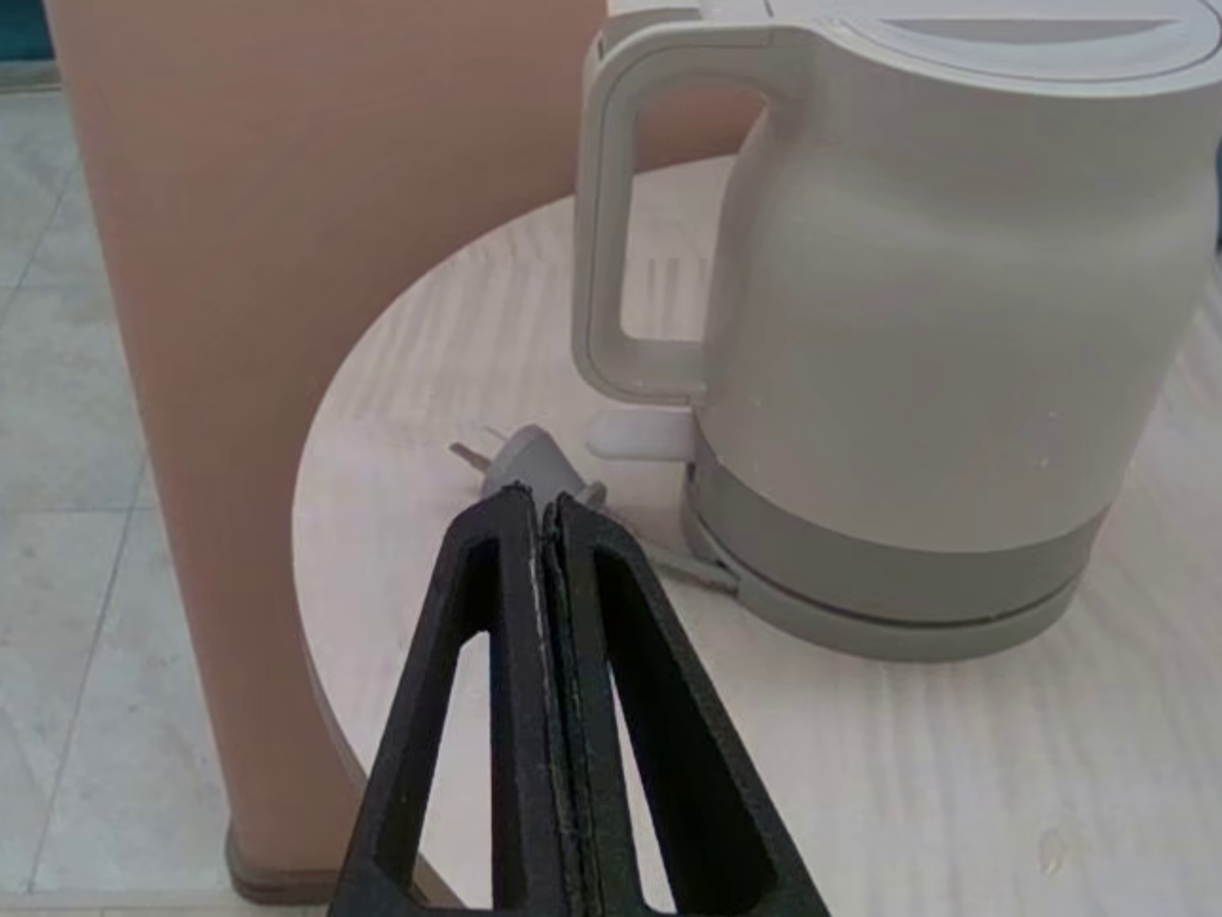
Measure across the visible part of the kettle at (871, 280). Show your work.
Real span ≈ 17.8 cm
Opposite edges: (573, 219), (1179, 345)
Span in pixels = √((1179 − 573)² + (345 − 219)²) = 619 px
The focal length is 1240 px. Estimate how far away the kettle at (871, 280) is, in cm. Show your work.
Depth = focal length × real span ÷ span in pixels = 1240 × 17.8 ÷ 619 = 35.7 cm
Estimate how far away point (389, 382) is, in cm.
52.8
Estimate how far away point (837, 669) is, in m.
0.408
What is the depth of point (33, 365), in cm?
191.0
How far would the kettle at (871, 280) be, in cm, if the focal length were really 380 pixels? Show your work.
Depth = focal length × real span ÷ span in pixels = 380 × 17.8 ÷ 619 = 10.9 cm
